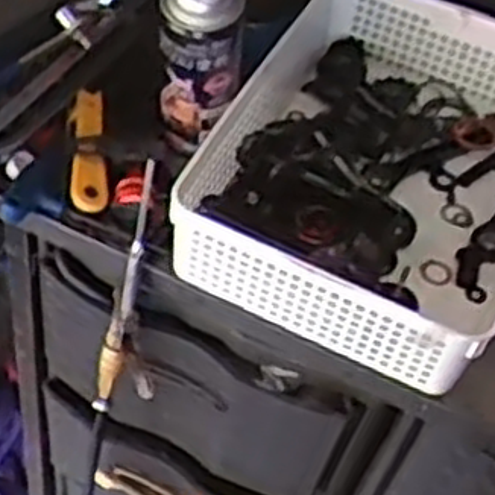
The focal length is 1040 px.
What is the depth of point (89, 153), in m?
0.849
